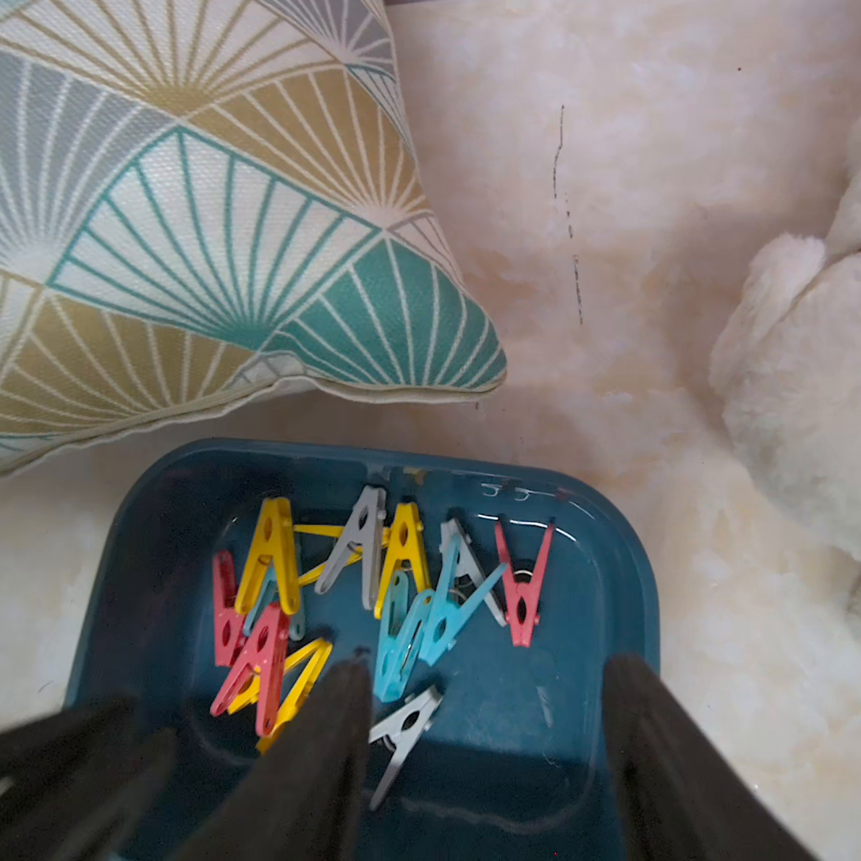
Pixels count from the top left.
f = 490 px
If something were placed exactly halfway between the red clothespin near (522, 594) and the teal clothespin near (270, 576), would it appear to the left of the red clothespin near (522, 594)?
yes
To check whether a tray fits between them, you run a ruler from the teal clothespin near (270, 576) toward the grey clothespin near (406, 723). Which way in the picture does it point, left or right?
right
